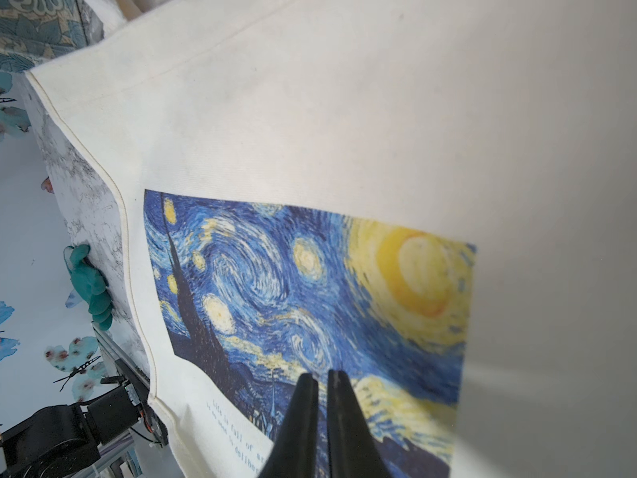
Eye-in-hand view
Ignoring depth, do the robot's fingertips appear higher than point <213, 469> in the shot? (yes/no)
Yes
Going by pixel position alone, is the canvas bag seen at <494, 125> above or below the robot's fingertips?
Above
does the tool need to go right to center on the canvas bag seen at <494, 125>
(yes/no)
Yes
